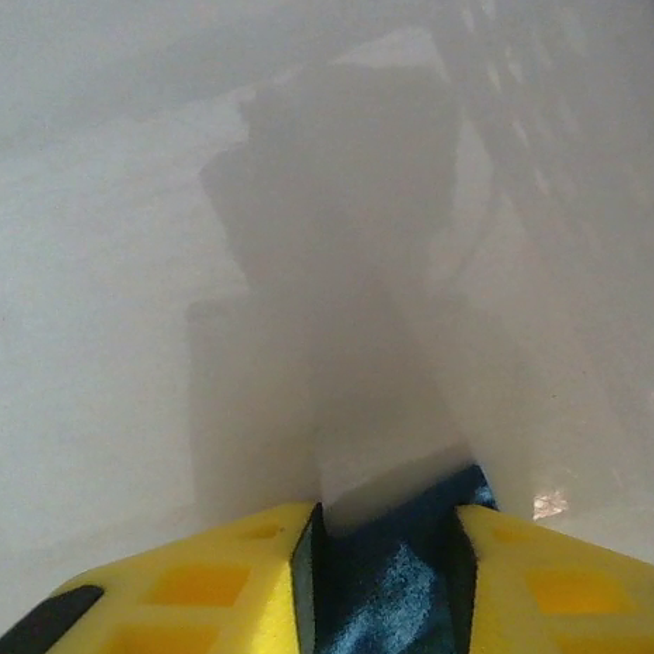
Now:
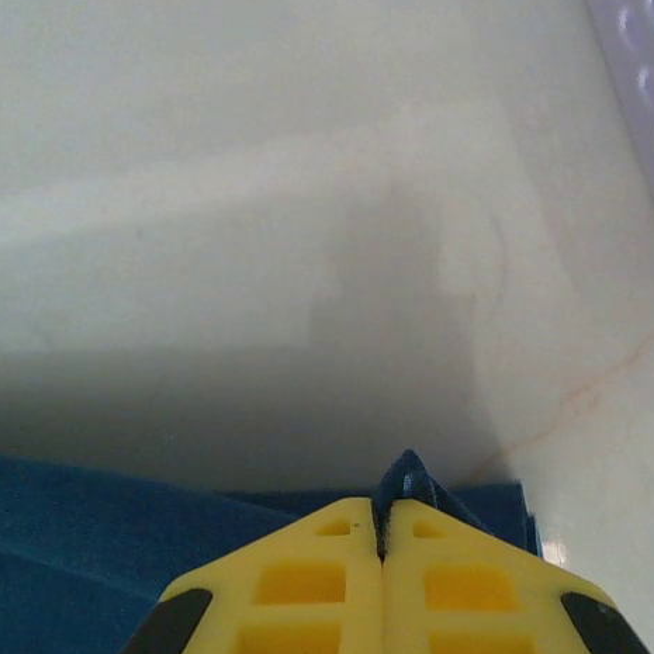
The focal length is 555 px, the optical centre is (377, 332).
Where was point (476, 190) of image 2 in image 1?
[538, 510]
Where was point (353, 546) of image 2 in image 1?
on the gripper
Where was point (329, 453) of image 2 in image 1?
out of view
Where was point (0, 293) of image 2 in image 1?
out of view
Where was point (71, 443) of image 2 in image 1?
out of view
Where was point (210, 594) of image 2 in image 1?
on the gripper
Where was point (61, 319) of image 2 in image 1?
out of view
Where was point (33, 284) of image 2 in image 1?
out of view
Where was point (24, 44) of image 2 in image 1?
out of view
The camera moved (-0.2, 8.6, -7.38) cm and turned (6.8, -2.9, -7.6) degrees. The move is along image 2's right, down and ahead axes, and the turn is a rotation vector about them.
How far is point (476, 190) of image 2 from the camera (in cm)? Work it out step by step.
In image 1: (538, 510)
Lens distortion: small
With the camera's turn undone = (538, 510) rotated by (-6.8, 2.9, 7.6) degrees = (546, 613)
Disparity in y = 613 - 190 = 423 px
Pixels from centre = 613 - 332 = 281 px
Depth = (focal length * move down - pixels from centre * move ahead) / disparity = (555 * 8.6 - 281 * (-7.38)) / 423 = (4773 - (-2073.78)) / 423 = 6846.78 / 423 = 16.2 cm
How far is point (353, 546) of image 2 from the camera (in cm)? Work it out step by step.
In image 1: it moves with the camera, so can't triangulate
Depth ~ 7.4 cm
